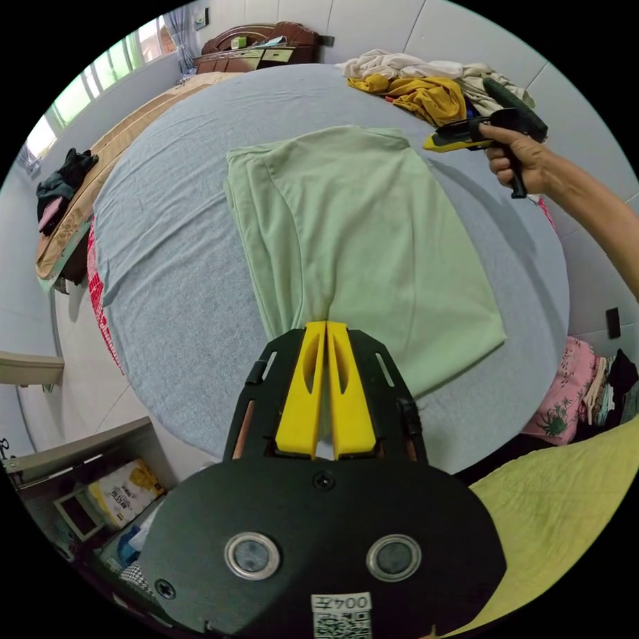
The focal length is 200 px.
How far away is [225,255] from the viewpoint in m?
0.212

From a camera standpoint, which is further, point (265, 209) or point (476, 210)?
point (476, 210)

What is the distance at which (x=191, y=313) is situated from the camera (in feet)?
0.646

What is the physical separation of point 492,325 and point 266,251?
12.42 inches

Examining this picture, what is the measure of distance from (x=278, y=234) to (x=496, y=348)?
1.107 ft

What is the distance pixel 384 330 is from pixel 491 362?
18.8cm

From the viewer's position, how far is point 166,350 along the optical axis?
0.613ft

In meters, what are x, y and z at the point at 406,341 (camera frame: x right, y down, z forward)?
(0.094, 0.023, 0.198)

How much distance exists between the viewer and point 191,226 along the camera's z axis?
21.7 cm

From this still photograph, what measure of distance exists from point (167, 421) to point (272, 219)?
26.9 centimetres

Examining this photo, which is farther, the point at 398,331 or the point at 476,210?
the point at 476,210

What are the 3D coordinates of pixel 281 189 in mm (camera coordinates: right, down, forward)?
(-49, -168, 219)

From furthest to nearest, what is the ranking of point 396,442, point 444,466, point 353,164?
1. point 353,164
2. point 444,466
3. point 396,442

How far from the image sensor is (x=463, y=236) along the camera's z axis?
0.238 m

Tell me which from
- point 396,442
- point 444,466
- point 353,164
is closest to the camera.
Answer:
point 396,442

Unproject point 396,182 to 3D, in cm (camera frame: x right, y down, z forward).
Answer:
(11.2, -20.5, 23.9)

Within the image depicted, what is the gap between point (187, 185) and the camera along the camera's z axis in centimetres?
23.0

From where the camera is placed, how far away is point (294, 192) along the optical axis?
22.0 centimetres

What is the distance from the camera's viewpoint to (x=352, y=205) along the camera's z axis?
22.3 cm

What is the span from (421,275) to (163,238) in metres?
0.346

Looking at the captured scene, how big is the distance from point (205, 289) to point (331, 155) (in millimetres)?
258

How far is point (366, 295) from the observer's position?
0.667 ft

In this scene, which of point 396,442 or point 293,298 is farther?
point 293,298
